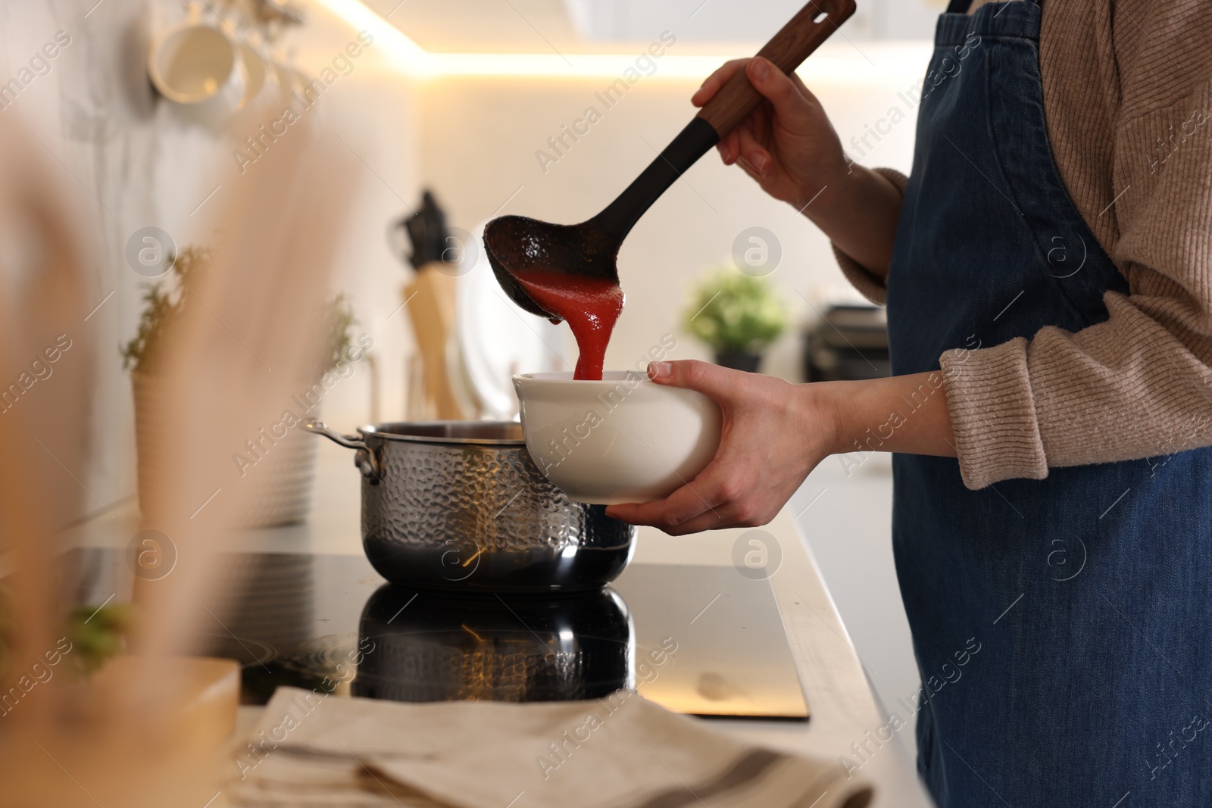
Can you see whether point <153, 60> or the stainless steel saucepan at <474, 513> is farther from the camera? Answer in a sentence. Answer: Of point <153, 60> and the stainless steel saucepan at <474, 513>, the camera is farther from point <153, 60>.
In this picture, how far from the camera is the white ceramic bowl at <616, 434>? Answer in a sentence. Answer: The white ceramic bowl at <616, 434> appears at a camera distance of 92.8 cm.
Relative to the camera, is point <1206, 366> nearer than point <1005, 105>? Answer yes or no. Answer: yes
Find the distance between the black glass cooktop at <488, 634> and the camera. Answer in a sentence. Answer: The black glass cooktop at <488, 634> appears at a camera distance of 99.1 cm.
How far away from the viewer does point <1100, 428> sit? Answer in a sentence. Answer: In camera coordinates, point <1100, 428> has a depth of 89.4 cm.
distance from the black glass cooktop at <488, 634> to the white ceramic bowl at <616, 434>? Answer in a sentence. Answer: The actual distance between the black glass cooktop at <488, 634> and the white ceramic bowl at <616, 434> is close to 18.1 cm.
